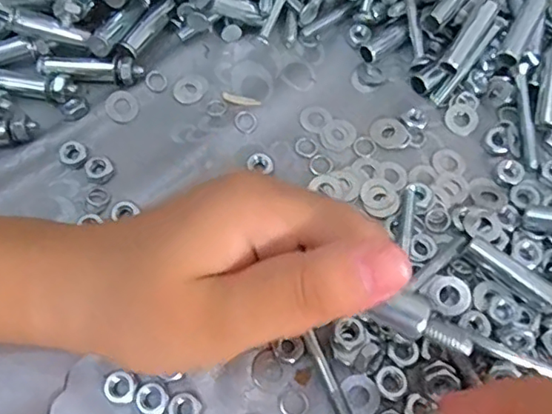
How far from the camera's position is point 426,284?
0.246 metres

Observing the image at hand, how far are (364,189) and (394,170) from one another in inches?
0.79

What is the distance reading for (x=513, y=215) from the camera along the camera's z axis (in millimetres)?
264

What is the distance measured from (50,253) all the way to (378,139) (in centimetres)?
17.1

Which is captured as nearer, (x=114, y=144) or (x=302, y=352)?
(x=302, y=352)

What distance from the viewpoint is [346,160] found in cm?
27.7

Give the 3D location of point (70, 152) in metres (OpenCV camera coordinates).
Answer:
(-0.102, -0.027, 0.264)

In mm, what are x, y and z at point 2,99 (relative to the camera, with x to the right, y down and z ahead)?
(-141, -55, 271)

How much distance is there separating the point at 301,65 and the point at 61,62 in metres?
0.128

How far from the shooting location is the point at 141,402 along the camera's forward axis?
0.729 feet

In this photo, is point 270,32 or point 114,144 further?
point 270,32

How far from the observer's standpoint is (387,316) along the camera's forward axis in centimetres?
15.5

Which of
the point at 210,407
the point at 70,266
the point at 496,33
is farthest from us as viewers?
the point at 496,33

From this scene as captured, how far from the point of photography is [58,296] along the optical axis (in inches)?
6.76

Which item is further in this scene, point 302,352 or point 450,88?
point 450,88

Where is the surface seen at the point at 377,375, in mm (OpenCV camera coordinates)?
(41, 69, 232)

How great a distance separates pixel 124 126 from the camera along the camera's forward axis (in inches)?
10.94

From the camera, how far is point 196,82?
29.2 cm

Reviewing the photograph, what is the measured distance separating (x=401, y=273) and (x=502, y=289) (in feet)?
0.389

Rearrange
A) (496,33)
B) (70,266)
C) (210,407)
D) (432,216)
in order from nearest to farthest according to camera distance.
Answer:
1. (70,266)
2. (210,407)
3. (432,216)
4. (496,33)

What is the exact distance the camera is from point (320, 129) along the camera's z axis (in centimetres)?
28.3

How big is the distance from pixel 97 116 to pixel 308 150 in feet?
0.362

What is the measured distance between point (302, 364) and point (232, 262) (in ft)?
0.311
